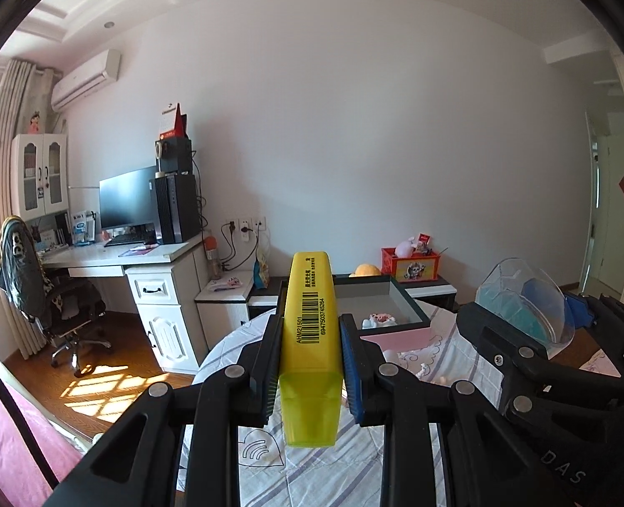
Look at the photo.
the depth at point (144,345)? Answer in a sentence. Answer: The camera is 1.45 m from point (144,345).
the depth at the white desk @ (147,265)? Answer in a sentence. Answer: The camera is 1.05 m from the white desk @ (147,265).
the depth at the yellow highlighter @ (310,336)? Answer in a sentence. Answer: The camera is 0.10 m from the yellow highlighter @ (310,336).
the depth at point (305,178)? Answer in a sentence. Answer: The camera is 1.49 m from point (305,178).
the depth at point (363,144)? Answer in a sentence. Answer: The camera is 1.45 m from point (363,144).
